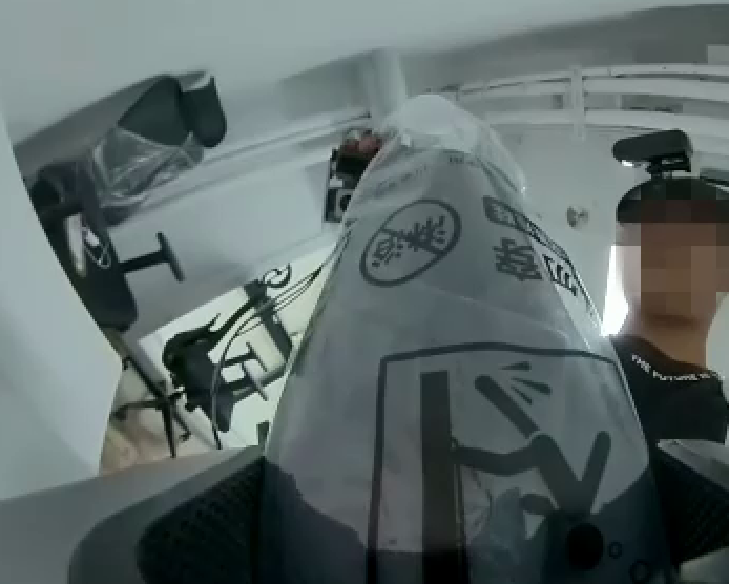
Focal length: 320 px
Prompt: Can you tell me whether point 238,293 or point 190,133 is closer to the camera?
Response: Point 190,133 is closest.

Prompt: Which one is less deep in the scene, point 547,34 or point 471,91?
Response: It's point 547,34.

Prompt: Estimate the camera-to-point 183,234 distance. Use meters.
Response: Estimated at 1.95 m.

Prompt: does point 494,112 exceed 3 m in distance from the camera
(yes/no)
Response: No

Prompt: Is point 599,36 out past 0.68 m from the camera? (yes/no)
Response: Yes

